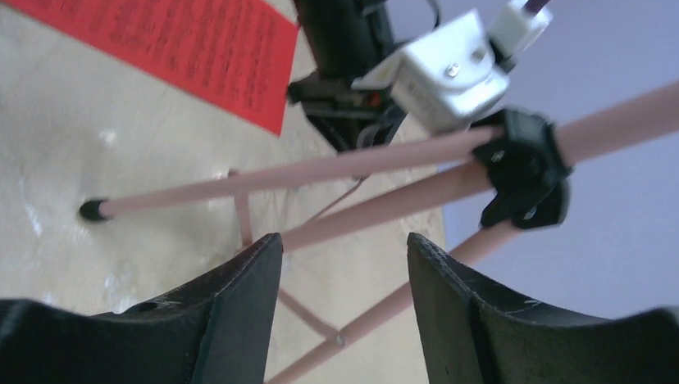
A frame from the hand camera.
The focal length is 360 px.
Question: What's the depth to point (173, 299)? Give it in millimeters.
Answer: 80 millimeters

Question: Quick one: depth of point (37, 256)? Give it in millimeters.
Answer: 265 millimeters

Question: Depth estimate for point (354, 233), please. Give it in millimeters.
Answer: 507 millimeters

